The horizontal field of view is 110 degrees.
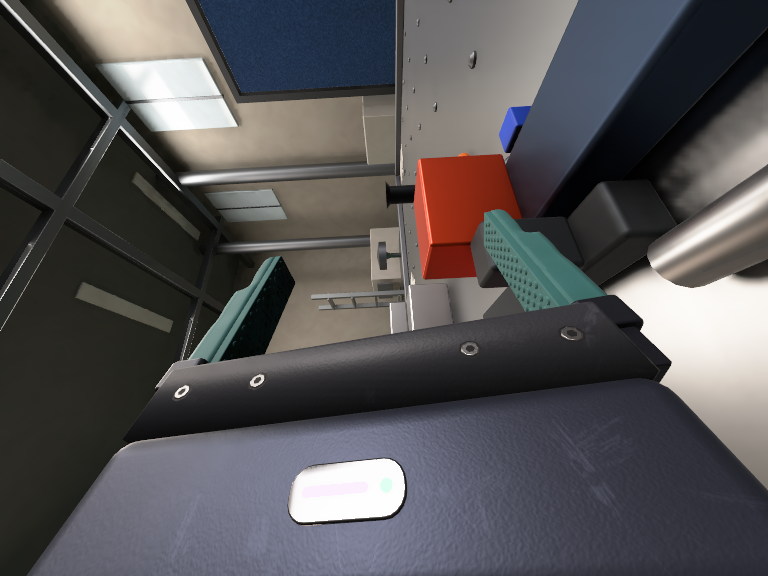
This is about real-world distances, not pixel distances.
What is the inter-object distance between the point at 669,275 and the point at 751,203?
39mm

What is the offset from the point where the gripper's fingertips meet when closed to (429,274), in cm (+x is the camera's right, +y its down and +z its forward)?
(4.4, 0.8, 10.3)

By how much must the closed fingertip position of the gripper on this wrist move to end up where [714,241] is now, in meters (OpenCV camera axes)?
(0.130, 0.003, -0.046)

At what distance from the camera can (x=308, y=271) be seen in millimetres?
7180

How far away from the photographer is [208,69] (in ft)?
11.65

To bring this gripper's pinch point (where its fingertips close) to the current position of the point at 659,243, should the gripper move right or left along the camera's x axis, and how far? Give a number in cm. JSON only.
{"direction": "right", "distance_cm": 13.1}

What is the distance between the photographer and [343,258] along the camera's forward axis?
288.18 inches

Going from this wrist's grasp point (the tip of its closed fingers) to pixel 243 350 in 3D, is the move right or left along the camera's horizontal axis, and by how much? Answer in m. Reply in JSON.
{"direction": "left", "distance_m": 0.054}

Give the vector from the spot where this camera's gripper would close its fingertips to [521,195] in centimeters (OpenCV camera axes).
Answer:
(11.5, -5.6, 7.3)

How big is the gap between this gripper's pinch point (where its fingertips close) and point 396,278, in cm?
496.4

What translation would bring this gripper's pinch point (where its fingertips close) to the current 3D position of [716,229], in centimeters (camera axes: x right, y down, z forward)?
(12.9, -0.1, -4.7)

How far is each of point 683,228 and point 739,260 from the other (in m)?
0.02

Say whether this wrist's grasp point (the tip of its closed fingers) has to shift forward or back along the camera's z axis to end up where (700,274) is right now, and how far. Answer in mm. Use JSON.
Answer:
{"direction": "back", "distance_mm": 35}

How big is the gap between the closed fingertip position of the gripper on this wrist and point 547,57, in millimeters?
256

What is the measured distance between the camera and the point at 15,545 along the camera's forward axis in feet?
9.22

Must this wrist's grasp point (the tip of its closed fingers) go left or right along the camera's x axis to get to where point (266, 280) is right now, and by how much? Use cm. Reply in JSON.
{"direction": "left", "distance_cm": 5.6}

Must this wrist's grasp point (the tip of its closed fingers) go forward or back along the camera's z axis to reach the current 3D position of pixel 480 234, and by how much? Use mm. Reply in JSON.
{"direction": "forward", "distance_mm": 32}

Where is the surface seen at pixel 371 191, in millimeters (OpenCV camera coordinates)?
(-260, -2008, 5636)

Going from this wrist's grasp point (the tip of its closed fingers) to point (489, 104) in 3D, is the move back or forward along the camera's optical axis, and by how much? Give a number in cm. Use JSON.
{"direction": "forward", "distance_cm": 22.4}
